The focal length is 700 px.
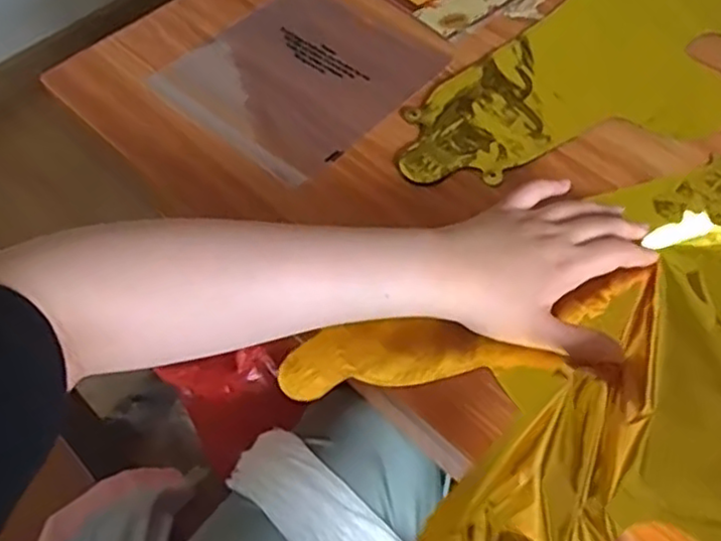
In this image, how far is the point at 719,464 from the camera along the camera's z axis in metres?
0.339

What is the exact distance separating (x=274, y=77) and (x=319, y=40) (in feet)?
0.184

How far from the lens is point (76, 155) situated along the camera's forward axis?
74.61 inches

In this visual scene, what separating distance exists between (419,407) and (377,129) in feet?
0.789

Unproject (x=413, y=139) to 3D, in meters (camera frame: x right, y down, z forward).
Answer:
(0.044, -0.106, 0.562)

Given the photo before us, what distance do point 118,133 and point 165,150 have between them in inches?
1.81

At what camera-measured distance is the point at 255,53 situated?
0.644 metres

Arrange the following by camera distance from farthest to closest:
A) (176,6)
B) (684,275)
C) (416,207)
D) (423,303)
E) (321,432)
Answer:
(176,6)
(321,432)
(416,207)
(684,275)
(423,303)

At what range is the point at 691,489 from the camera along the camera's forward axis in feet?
1.066

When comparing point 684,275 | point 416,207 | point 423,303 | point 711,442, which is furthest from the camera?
point 416,207

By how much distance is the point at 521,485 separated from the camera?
0.368 metres

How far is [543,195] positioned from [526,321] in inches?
3.90

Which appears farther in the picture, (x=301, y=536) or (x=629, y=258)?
(x=301, y=536)

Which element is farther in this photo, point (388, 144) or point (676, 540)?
point (388, 144)

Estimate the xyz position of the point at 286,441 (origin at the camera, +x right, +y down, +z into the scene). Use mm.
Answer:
(-63, 149, 612)

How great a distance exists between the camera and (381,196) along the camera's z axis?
54.9 cm

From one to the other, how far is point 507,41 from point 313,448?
397mm

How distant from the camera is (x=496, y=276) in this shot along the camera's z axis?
42.5cm

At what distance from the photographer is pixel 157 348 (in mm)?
414

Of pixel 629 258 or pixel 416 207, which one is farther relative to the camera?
pixel 416 207

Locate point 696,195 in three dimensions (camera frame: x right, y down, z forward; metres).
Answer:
(0.252, -0.056, 0.505)

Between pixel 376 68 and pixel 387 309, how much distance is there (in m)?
0.283

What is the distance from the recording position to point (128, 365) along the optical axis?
422 mm
